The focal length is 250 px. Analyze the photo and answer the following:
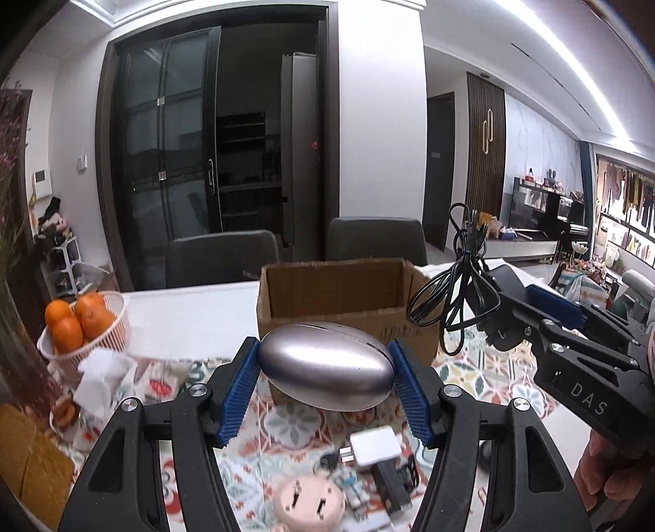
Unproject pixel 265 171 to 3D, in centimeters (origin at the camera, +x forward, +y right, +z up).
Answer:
(166.9, -43.1, 77.1)

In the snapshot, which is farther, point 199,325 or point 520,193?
point 520,193

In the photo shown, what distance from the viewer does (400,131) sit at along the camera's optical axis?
1306 mm

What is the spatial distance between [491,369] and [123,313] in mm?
700

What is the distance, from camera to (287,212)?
1.639m

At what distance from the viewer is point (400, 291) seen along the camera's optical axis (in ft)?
1.358

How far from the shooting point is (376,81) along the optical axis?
3.719ft

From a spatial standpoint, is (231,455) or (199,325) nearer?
(231,455)

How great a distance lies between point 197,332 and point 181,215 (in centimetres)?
121.6

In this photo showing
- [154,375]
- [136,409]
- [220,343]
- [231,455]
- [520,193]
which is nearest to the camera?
[136,409]

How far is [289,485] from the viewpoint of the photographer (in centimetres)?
18.6

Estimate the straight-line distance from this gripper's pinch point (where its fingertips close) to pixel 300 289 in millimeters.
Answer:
265

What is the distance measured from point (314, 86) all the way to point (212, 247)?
1293 mm

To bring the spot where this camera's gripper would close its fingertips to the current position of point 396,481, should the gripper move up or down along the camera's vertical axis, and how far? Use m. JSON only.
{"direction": "down", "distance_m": 0.176}

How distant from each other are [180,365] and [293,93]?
1.615 metres

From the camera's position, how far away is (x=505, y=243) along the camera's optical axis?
89.28 inches

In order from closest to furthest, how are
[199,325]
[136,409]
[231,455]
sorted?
[136,409]
[231,455]
[199,325]

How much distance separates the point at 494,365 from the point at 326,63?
1.608 metres

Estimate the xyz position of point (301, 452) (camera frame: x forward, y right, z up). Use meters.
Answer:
(0.252, -0.029, -0.211)

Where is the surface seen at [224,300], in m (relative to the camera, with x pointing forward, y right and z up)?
(0.576, -0.242, -0.054)

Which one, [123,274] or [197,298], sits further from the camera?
[123,274]

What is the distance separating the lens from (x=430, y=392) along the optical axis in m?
0.073

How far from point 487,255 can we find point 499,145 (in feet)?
4.548

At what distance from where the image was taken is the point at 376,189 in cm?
144.2

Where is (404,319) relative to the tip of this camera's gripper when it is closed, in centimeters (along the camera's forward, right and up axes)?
(13.4, 8.8, -1.1)

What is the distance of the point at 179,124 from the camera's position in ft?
3.646

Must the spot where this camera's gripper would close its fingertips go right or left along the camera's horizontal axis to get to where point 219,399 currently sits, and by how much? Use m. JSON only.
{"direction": "left", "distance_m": 0.033}
